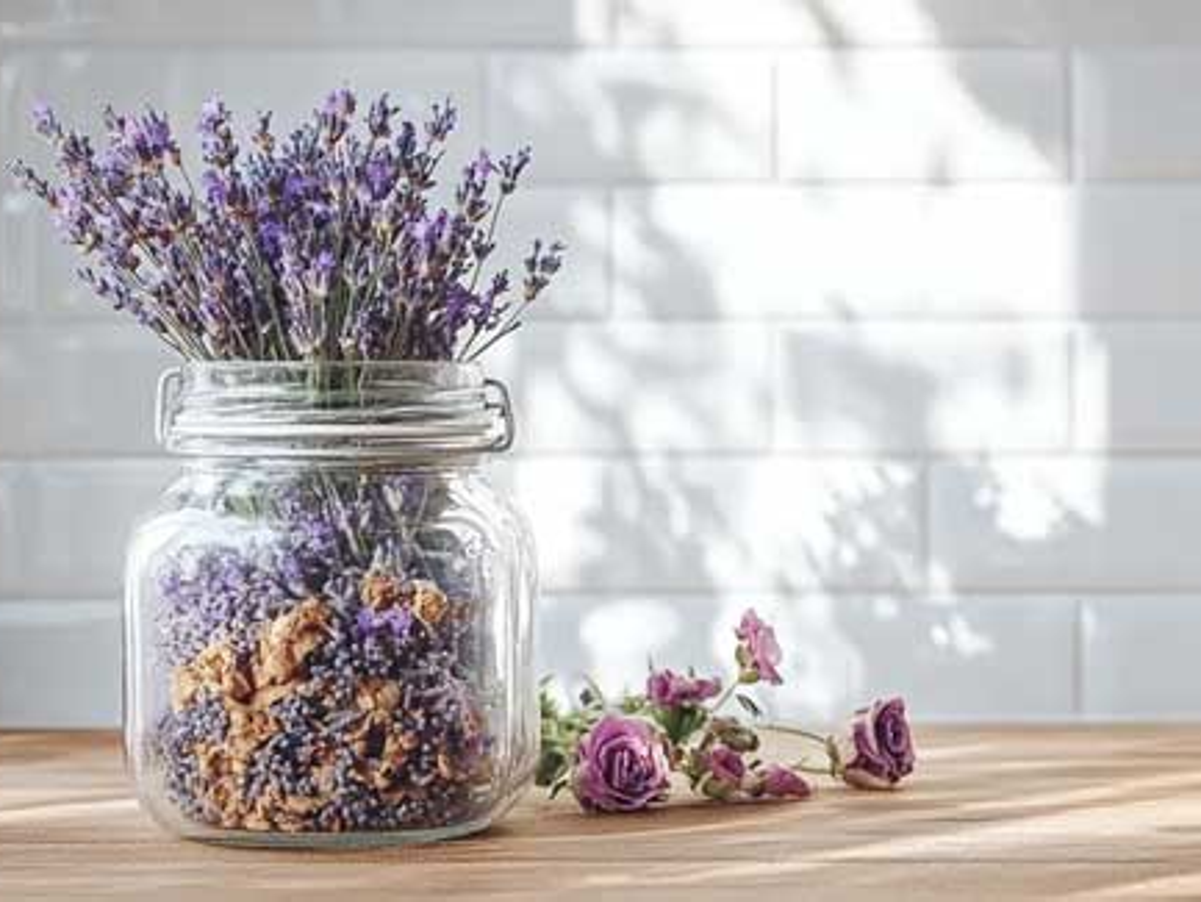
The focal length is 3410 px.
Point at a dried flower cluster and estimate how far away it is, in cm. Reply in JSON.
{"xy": [289, 234], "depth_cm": 117.7}
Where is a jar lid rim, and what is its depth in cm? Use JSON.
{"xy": [331, 409], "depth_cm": 118.0}
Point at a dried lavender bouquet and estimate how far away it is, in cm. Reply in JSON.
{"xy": [312, 550], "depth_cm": 116.8}
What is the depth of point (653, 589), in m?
1.532
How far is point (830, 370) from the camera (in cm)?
152.8
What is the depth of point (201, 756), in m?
1.176
